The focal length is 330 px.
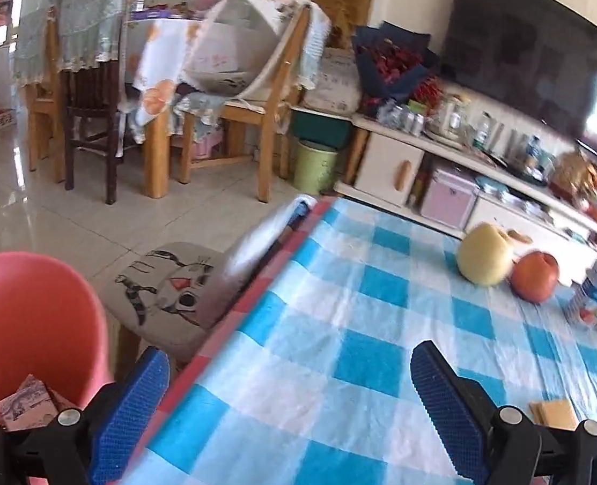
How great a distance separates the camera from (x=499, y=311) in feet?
1.15

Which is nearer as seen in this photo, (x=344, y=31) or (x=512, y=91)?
(x=512, y=91)

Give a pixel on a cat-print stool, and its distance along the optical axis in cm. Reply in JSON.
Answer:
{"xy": [171, 289], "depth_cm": 54.1}

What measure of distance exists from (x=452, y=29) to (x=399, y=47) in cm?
31.2

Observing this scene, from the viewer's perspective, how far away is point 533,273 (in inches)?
14.39

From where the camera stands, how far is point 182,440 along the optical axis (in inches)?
6.33

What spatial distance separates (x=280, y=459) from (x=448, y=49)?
1729 mm

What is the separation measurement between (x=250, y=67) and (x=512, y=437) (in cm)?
144.4

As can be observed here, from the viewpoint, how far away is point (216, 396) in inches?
7.59

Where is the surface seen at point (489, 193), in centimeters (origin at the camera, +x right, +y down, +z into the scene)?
(88.3, -23.6, 132.9)

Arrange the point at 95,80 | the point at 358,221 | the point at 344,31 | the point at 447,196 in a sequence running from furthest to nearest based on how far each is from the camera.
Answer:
the point at 344,31
the point at 447,196
the point at 95,80
the point at 358,221

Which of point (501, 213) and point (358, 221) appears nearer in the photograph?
point (358, 221)

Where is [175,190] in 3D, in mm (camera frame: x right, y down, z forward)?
(-576, -248, 1455)

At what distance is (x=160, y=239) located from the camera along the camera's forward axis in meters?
1.12

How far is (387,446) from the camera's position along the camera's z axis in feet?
0.61

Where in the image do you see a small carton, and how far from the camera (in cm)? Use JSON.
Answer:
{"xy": [26, 404], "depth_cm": 17.8}

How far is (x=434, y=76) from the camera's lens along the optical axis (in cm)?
139.4

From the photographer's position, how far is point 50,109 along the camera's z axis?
1.21 meters

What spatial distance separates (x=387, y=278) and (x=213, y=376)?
23.0 centimetres
